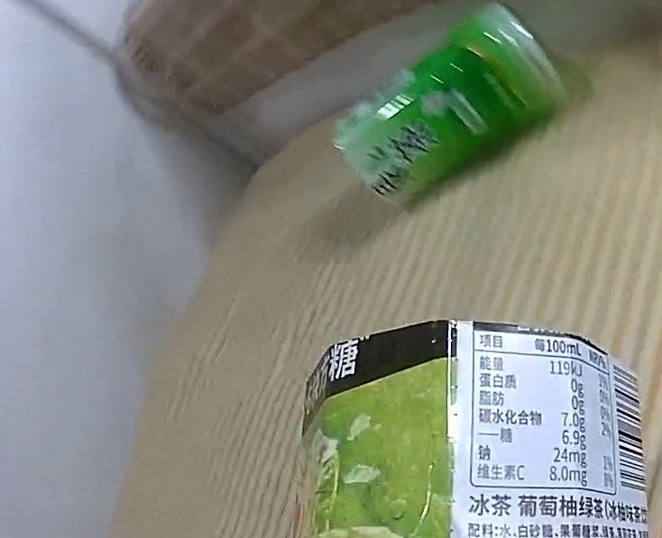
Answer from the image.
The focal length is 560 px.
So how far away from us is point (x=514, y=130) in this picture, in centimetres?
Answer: 27.6 centimetres.
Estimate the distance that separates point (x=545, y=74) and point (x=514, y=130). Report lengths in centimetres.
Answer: 3.9 centimetres.
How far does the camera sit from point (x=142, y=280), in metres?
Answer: 0.517 metres.
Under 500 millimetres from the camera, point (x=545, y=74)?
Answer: Yes.
